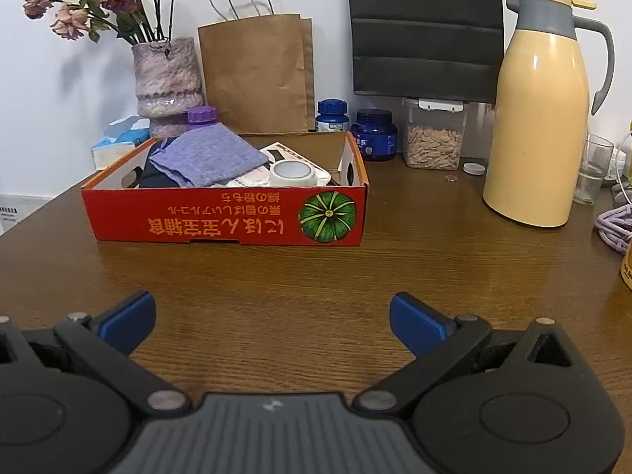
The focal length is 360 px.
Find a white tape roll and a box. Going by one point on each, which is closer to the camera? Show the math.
White tape roll: at (287, 171), depth ≈ 44.0 cm
Box: at (255, 215), depth ≈ 37.0 cm
Comparison: 37.0 < 44.0
Answer: box
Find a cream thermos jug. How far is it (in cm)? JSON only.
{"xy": [542, 97], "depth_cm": 32.3}
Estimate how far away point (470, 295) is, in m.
0.289
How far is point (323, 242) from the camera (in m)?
0.377
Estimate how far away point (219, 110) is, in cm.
66.9
